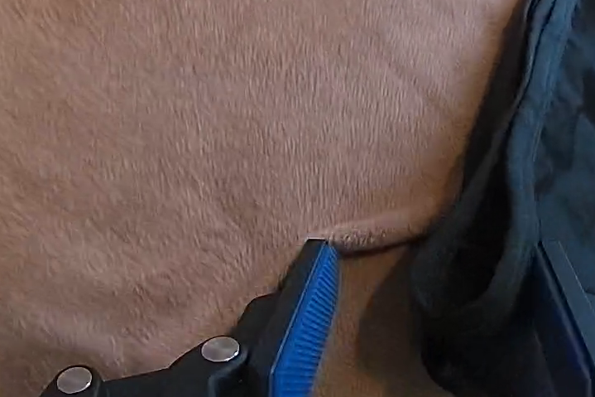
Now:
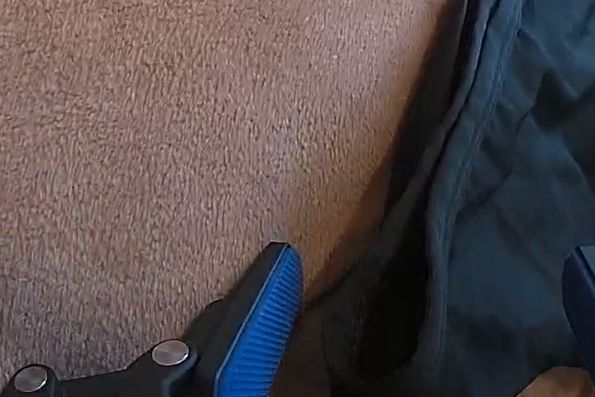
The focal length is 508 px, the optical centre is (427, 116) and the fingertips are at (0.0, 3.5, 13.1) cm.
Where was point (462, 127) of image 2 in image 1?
[523, 114]
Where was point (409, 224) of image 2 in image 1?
[485, 192]
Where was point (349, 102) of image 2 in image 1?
[426, 95]
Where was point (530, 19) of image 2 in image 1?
[579, 29]
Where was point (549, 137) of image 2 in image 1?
out of view
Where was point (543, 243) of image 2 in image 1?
out of view
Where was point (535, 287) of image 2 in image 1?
out of view
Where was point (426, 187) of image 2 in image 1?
[498, 162]
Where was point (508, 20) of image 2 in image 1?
[559, 28]
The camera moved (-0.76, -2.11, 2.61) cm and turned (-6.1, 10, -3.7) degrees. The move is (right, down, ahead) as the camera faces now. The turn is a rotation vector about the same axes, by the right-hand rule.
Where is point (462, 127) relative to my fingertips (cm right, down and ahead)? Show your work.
Match in image 1: (523, 114)
Lens distortion: small
Corrected for the turn = (523, 114) rotated by (6.1, -10, 3.7) degrees = (435, 63)
Disparity in y = 63 − 127 = -64 px
Pixels from centre = 63 − 116 = -53 px
Depth = (focal length × move down − pixels from centre × move ahead) ÷ disparity = (508 × (-2.11) − (-53) × 2.61) ÷ (-64) = (-1071.88 − (-138.33)) ÷ (-64) = -933.55 ÷ (-64) = 14.6 cm
Right of the camera = (x − centre x) × depth ÷ focal length = (462 − 427) × 14.6 ÷ 508 = 1.0 cm
Down from the camera = (y − centre y) × depth ÷ focal length = (127 − 116) × 14.6 ÷ 508 = 0.3 cm
Offset = (right, down, depth) − fingertips = (1.0, 0.3, 14.6) − (0.0, 3.5, 13.1) = (1.0, -3.2, 1.5) cm
Between the fingers? no
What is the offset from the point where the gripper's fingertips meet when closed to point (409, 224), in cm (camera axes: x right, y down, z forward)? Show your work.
Match in image 1: (485, 192)
Lens distortion: small
Corrected for the turn = (485, 192) rotated by (6.1, -10, 3.7) degrees = (393, 138)
Disparity in y = 138 − 224 = -86 px
Pixels from centre = 138 − 116 = 22 px
Depth = (focal length × move down − pixels from centre × move ahead) ÷ disparity = (508 × (-2.11) − 22 × 2.61) ÷ (-86) = (-1071.88 − 57.42) ÷ (-86) = -1129.3 ÷ (-86) = 13.1 cm
Right of the camera = (x − centre x) × depth ÷ focal length = (409 − 427) × 13.1 ÷ 508 = -0.5 cm
Down from the camera = (y − centre y) × depth ÷ focal length = (224 − 116) × 13.1 ÷ 508 = 2.8 cm
Offset = (right, down, depth) − fingertips = (-0.5, 2.8, 13.1) − (0.0, 3.5, 13.1) = (-0.5, -0.7, 0.0) cm
Between the fingers? yes
